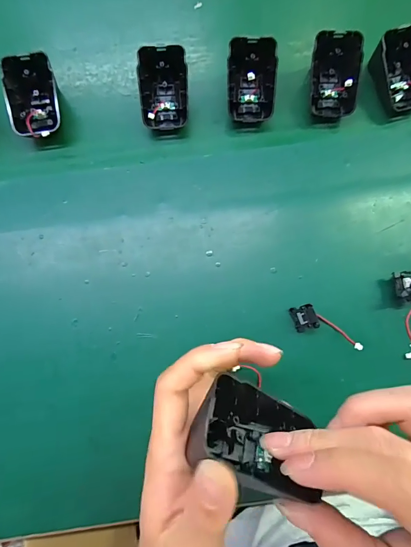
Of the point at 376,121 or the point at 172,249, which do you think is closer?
the point at 172,249

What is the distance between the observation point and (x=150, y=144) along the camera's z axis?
32.9 cm

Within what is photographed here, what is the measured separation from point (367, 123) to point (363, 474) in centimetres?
31.7

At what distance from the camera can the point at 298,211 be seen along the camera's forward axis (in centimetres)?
30.4

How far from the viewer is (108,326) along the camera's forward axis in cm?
28.9

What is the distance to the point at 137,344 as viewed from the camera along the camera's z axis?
0.942ft

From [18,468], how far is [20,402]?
0.052m

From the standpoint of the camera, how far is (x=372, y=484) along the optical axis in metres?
0.133

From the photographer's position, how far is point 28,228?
30.2cm

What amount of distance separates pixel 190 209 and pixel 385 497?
241mm

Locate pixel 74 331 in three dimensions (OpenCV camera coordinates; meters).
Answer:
(-0.111, 0.049, 0.286)

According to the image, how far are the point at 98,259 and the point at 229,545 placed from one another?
303 mm

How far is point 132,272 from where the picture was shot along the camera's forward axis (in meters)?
0.295

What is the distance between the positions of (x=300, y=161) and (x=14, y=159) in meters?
0.270

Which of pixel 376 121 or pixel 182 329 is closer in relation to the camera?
pixel 182 329

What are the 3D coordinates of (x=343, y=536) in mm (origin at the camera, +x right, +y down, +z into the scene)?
(66, 127, 163)

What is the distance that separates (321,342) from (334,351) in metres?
0.013

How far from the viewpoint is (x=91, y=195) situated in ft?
1.020

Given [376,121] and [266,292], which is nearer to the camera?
[266,292]

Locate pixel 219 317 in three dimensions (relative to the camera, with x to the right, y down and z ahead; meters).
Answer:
(0.012, 0.038, 0.289)

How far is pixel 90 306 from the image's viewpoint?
0.952ft
